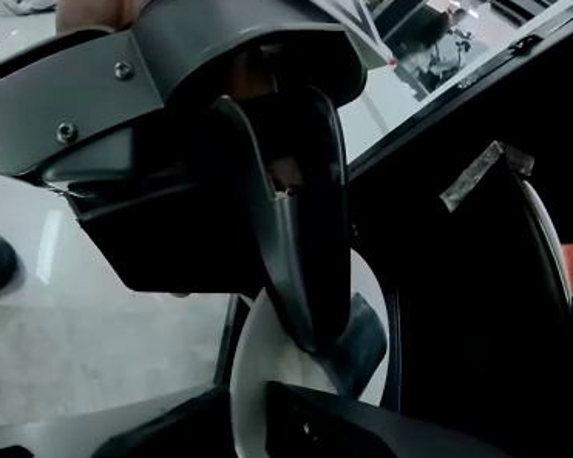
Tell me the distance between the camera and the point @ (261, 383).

8.0 centimetres from the camera.

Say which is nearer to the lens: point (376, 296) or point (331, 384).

Looks like point (331, 384).

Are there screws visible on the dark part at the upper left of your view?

Yes, two screws are visible there.

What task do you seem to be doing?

Possibly handling a pale, rounded object

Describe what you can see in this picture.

Dark gripper parts fill much of the view, with a pale rounded object below them, a large black surface on the right, and a bright, shiny floor in the background.

